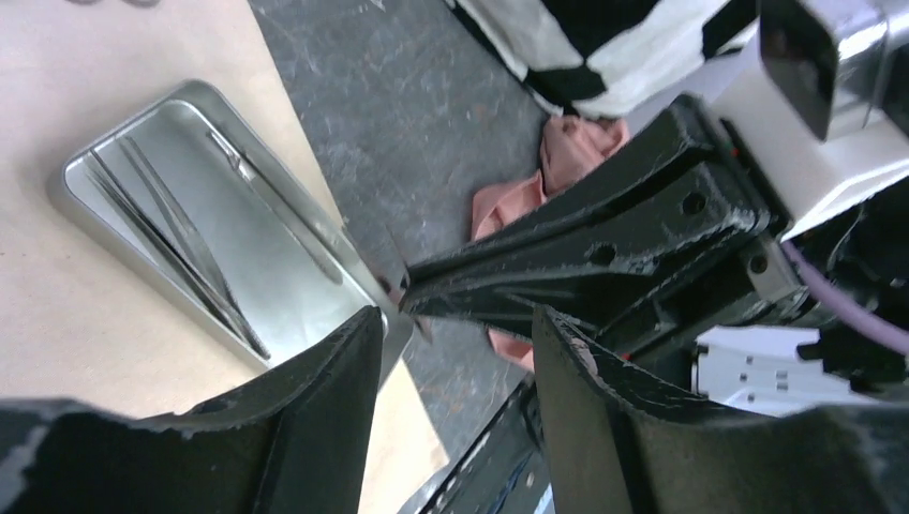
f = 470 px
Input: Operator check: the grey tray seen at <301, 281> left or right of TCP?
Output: left
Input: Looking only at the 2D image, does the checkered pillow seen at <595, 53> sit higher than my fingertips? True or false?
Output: true
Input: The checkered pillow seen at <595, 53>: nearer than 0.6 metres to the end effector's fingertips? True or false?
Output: true
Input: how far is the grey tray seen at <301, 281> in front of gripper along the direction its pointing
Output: ~9.5 centimetres
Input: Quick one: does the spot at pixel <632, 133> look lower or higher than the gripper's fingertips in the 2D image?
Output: higher
